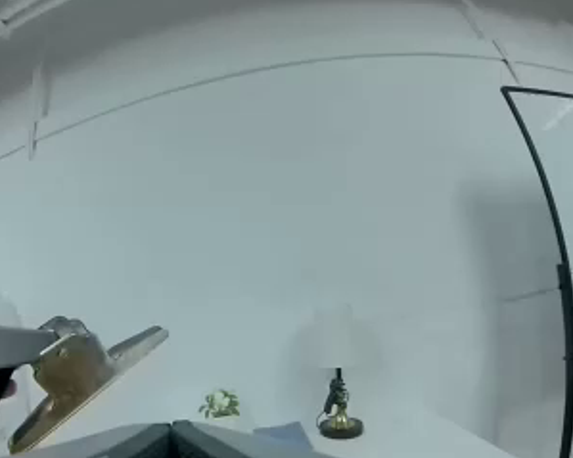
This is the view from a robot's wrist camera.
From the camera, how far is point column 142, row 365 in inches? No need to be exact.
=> 35
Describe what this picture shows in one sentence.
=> A wide-angle view of a pale wall with a small table lamp, a little green plant and a blue flat item on a white surface, plus a brownish metallic object at the left and a dark-framed panel at the right.
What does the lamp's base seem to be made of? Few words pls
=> Shiny metal, brass-looking
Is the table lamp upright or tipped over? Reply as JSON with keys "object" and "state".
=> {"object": "table lamp", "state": "upright"}
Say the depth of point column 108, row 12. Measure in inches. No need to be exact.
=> 59
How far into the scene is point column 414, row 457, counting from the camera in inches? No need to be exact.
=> 25
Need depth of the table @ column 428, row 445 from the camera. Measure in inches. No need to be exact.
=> 26
